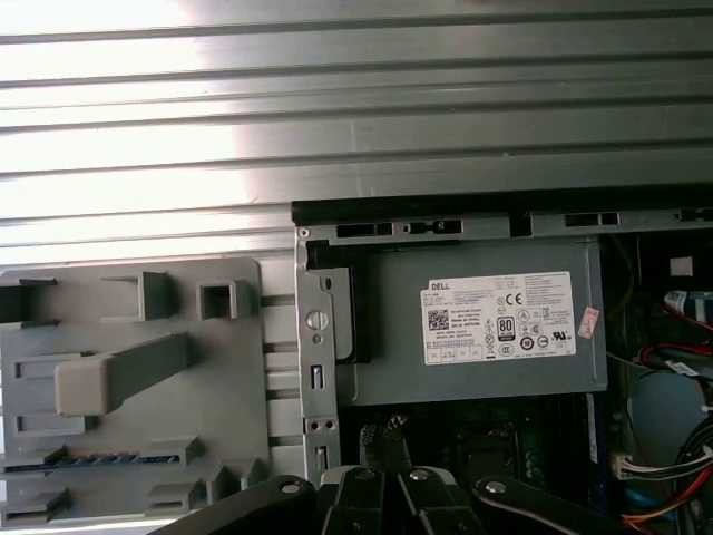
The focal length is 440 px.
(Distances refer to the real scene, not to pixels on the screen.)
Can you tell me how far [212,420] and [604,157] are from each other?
0.41 m

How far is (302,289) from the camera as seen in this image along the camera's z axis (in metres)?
0.21

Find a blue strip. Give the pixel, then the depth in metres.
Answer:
[96, 458], 0.356 metres

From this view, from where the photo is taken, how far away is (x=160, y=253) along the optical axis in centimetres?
37.8

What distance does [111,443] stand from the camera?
1.196 feet

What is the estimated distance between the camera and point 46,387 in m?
0.36

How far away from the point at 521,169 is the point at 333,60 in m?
0.19

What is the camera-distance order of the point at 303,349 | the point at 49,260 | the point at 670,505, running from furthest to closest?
the point at 49,260, the point at 670,505, the point at 303,349

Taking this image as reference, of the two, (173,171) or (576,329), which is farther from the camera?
(173,171)

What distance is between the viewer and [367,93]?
385mm

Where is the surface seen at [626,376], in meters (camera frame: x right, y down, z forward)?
(0.229, 0.086, 0.368)

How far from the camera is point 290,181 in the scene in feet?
1.25

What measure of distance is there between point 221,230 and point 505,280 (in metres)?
0.25

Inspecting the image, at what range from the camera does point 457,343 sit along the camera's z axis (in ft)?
0.73

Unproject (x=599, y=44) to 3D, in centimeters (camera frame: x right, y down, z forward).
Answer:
(21.9, -20.5, 39.0)

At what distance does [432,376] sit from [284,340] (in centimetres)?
18.5

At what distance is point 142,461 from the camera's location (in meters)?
0.35

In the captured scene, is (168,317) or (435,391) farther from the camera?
(168,317)
